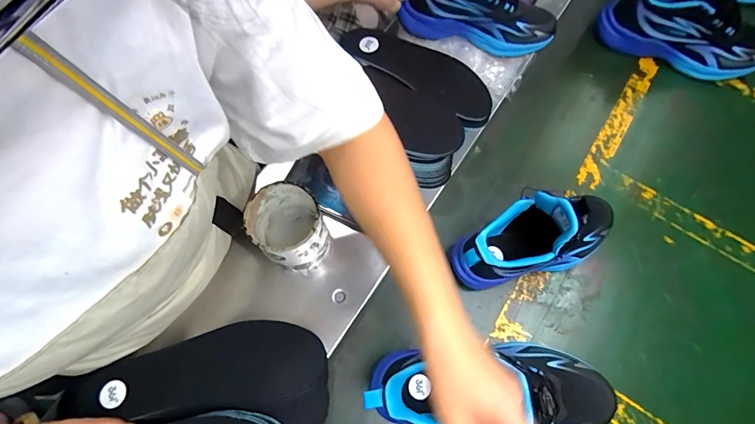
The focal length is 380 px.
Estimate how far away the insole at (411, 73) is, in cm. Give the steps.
Endpoints: (348, 31), (490, 115)
Actual size ~ 22.8 cm
Apparent size = sqrt((490 - 348)**2 + (115 - 31)**2) = 165 px
Distance = focal length * actual size / apparent size = 380 * 22.8 / 165 = 52.5 cm
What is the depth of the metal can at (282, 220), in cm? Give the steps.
Endpoints: (289, 182), (289, 269)
Actual size ~ 10.4 cm
Apparent size = 269 - 182 = 87 px
Distance = focal length * actual size / apparent size = 380 * 10.4 / 87 = 45.4 cm
